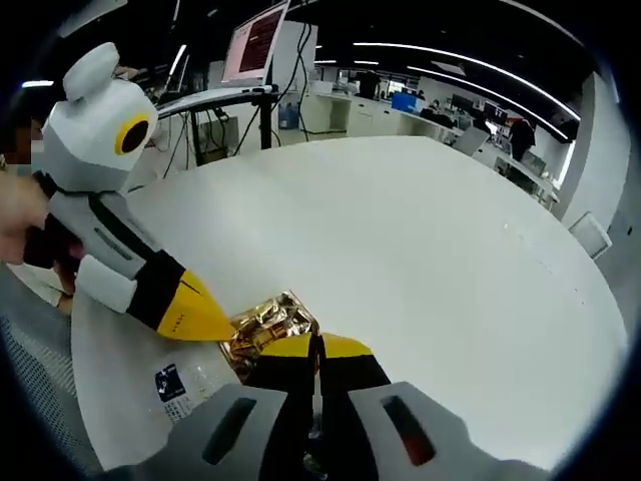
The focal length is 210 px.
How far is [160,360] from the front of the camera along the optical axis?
100 mm

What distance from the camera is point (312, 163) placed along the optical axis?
1.174ft

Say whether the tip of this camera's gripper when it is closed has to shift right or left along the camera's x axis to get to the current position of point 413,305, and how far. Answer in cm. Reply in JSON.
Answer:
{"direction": "right", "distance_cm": 6.7}

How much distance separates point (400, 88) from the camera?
4264mm

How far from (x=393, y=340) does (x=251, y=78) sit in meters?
0.56

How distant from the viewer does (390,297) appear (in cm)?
16.0

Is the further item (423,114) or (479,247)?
(423,114)

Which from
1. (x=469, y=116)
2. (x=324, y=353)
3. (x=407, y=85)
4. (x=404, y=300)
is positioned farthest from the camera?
(x=407, y=85)

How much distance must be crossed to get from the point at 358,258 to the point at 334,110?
12.249 ft

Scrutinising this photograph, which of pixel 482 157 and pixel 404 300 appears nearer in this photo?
pixel 404 300

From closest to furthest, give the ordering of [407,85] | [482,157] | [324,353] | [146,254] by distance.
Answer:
[324,353] < [146,254] < [482,157] < [407,85]

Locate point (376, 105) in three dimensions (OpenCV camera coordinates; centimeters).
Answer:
(71.4, -164.1, 211.7)

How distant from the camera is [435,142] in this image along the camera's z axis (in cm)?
73.5

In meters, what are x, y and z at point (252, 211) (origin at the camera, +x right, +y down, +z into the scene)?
(-0.074, -0.034, 0.235)

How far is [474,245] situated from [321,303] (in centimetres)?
21.8

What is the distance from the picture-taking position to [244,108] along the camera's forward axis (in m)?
1.49

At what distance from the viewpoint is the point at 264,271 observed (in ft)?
0.57

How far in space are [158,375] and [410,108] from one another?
112.79 inches

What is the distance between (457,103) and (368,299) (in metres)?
6.01

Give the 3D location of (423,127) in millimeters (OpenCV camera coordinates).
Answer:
(1343, -1438, 2163)

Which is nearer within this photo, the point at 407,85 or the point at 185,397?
the point at 185,397

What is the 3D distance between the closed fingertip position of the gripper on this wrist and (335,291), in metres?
0.04

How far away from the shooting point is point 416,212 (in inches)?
10.39

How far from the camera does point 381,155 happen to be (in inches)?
17.29

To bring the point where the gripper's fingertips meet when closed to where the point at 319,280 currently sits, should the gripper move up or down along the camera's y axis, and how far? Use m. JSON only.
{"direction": "up", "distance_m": 0.024}

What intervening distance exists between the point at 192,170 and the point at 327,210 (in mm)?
268

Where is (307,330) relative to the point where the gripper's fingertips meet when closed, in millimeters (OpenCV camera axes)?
(-17, 5, 7)
